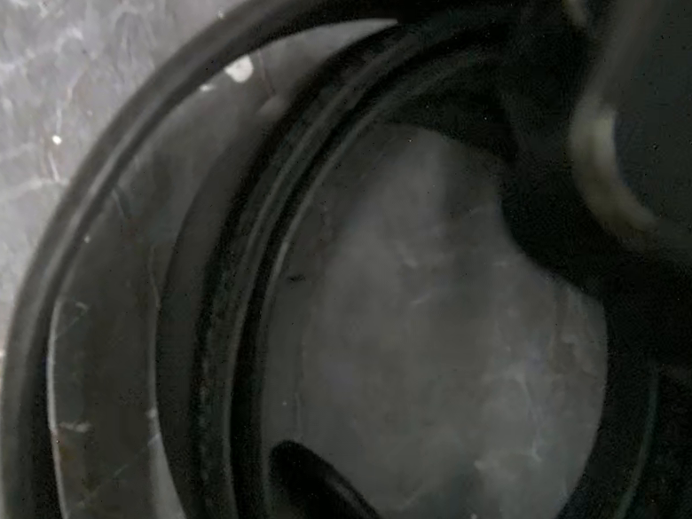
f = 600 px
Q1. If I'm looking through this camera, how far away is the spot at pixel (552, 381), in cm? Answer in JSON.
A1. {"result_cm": 15.7}

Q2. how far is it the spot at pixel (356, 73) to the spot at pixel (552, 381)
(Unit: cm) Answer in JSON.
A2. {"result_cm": 9.1}

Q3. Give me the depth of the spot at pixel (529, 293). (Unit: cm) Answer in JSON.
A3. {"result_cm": 15.7}

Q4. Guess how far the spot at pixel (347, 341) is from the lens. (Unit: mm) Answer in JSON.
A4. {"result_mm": 139}

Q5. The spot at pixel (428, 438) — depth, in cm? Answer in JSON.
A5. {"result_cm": 14.5}

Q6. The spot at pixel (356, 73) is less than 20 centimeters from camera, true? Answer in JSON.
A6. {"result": true}

